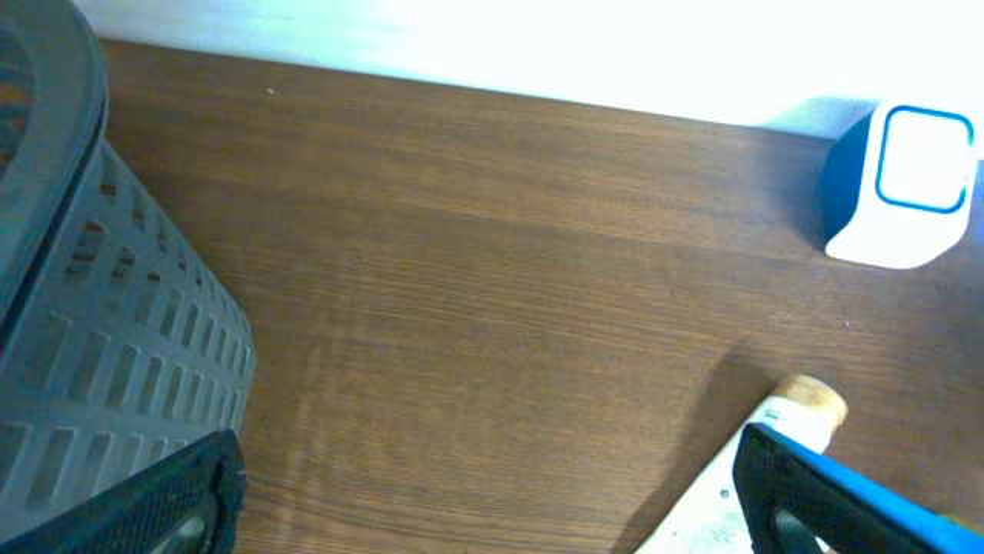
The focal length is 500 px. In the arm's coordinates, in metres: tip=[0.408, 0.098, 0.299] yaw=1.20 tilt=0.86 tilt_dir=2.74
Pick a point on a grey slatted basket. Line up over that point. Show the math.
Grey slatted basket: at (128, 351)
Where the gripper would land: (476, 482)
Offset right in the picture ≈ -0.160 m
Offset up in the picture ≈ 0.049 m
Picture right, in the arm's axes = (cos(yaw), sin(yaw)) = (cos(1.20), sin(1.20)) = (0.362, 0.932)
Picture up, in the arm's axes = (-sin(yaw), cos(yaw)) = (-0.932, 0.362)
Move = offset right × picture right + offset up × picture up = -0.160 × (0.362, 0.932) + 0.049 × (-0.932, 0.362) = (-0.104, -0.131) m
New position = tip + move = (0.408, 0.098) + (-0.104, -0.131) = (0.304, -0.033) m
Length of the move = √((-0.104)² + (-0.131)²) = 0.167 m
Lined up before moving (within 0.02 m)? 0.167 ≥ 0.02, so no
